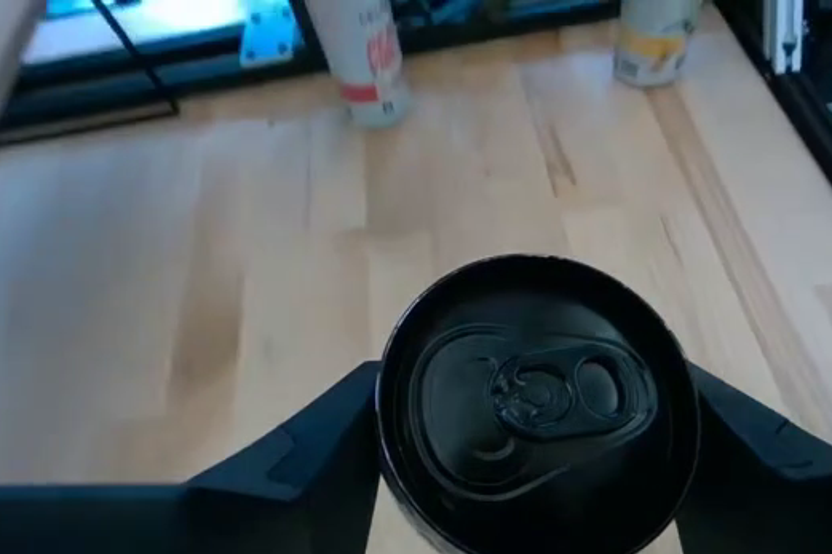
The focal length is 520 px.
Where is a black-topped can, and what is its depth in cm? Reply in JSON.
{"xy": [535, 399], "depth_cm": 9.0}
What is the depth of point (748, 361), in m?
0.30
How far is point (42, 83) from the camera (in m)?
0.51
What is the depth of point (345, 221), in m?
0.40
